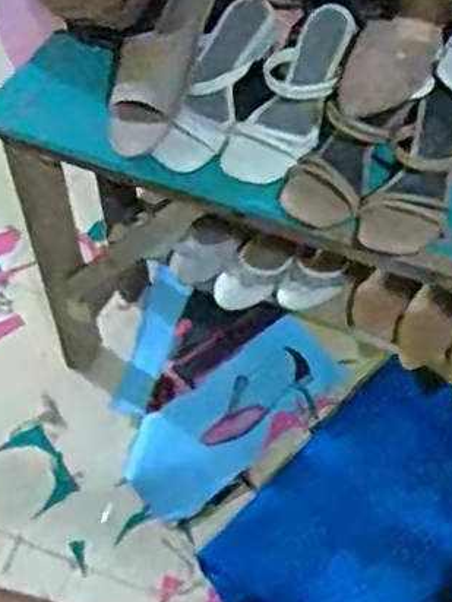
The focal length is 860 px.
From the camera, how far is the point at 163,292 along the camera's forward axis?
1.550 m

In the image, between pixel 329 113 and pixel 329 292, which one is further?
pixel 329 292

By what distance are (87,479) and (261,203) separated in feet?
2.156

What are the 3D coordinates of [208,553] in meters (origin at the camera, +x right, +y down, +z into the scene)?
(-0.022, 0.366, 1.308)

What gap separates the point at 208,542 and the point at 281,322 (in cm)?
38.1

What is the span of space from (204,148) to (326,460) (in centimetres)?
62.9

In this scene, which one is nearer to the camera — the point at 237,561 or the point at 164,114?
the point at 164,114

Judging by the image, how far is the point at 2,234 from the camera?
5.435 feet

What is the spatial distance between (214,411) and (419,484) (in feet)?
1.118

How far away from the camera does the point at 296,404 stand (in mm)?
1481

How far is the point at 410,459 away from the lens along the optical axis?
52.58 inches

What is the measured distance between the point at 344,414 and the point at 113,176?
60.4 cm

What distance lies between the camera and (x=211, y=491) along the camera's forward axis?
137.2cm

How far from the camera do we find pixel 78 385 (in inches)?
59.65

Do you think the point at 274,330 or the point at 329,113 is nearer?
the point at 329,113

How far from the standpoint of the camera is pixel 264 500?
136.4 cm

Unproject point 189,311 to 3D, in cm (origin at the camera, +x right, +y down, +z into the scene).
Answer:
(-6.0, 1.6, 150.1)

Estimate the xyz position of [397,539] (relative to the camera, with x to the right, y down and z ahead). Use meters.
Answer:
(0.248, 0.342, 1.254)

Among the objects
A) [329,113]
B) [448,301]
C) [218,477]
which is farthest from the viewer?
[218,477]

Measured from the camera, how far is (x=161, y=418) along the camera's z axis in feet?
4.658

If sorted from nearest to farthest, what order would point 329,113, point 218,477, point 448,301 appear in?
point 329,113 < point 448,301 < point 218,477

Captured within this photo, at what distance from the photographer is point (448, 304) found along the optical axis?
4.004ft

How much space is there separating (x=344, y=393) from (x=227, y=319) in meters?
0.235
